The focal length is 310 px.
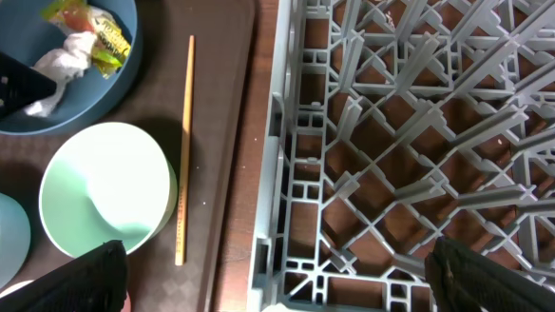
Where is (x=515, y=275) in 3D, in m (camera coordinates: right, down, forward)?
(0.053, 0.027, 0.069)

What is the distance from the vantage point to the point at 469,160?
27.8 centimetres

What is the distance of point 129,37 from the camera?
1.094 ft

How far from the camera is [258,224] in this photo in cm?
18.9

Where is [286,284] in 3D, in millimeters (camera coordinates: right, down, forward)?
(8, 109, 263)

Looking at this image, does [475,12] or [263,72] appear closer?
[475,12]

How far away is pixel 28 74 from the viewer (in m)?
0.274

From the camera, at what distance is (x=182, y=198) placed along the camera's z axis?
0.967 feet

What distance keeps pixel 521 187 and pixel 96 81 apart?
1.270ft

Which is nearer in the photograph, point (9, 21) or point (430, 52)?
point (430, 52)

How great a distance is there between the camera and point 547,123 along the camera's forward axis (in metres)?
0.278

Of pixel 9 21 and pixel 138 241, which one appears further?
pixel 9 21

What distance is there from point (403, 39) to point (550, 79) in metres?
0.120

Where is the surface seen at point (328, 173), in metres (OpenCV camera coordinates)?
(0.047, 0.016, 0.287)

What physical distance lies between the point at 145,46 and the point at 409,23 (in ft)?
0.899

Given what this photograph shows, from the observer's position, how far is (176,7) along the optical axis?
34.9 cm

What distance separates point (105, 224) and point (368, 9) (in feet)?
1.102

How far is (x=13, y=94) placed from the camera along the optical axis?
0.268 m

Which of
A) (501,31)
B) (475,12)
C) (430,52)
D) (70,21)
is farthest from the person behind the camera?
(70,21)

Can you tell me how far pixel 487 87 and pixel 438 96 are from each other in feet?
0.147

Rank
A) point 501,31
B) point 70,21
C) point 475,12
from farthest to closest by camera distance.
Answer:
point 70,21 → point 501,31 → point 475,12

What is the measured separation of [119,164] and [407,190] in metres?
0.266

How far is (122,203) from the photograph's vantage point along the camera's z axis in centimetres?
29.8
